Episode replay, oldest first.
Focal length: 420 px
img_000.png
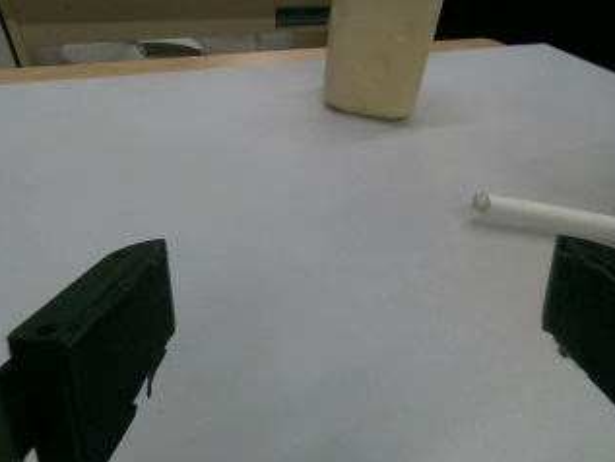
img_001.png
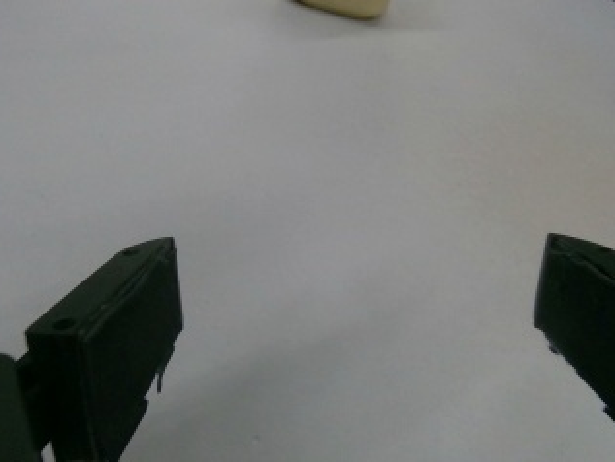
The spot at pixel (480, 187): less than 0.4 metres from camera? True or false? True
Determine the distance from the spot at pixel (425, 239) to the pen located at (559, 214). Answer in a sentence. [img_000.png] A string stretched from the spot at pixel (425, 239) to the pen located at (559, 214) would measure 0.089 metres.
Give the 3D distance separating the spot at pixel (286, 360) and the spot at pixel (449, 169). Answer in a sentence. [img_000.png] The segment joining the spot at pixel (286, 360) and the spot at pixel (449, 169) has a length of 0.208 metres.
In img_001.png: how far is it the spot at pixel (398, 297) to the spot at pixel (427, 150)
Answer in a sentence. The real-world distance between the spot at pixel (398, 297) and the spot at pixel (427, 150) is approximately 0.102 metres.
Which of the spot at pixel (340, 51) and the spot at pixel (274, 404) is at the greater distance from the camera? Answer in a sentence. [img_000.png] Between the spot at pixel (340, 51) and the spot at pixel (274, 404), the more distant from the lens is the spot at pixel (340, 51).
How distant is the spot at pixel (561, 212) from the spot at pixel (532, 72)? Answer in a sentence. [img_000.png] A straight line from the spot at pixel (532, 72) to the spot at pixel (561, 212) would be 0.341 metres long.
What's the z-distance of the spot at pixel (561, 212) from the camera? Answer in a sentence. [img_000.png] The distance from the camera to the spot at pixel (561, 212) is 0.263 metres.
